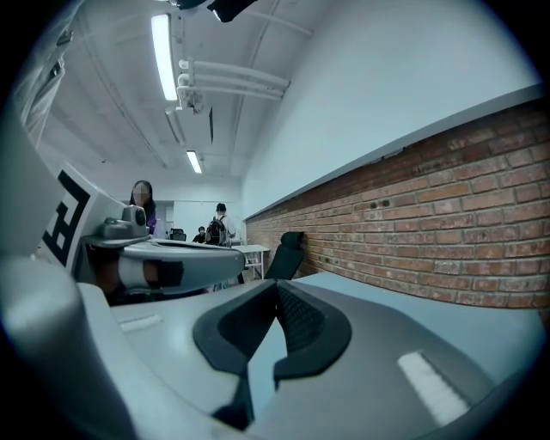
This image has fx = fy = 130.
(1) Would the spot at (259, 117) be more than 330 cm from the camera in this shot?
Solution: no
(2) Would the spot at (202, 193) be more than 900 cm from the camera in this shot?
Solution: no
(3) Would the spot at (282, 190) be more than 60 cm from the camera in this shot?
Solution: yes
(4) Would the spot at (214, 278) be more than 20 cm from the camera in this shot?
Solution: no
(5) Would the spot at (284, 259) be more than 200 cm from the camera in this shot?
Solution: no
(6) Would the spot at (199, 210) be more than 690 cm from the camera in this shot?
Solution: no
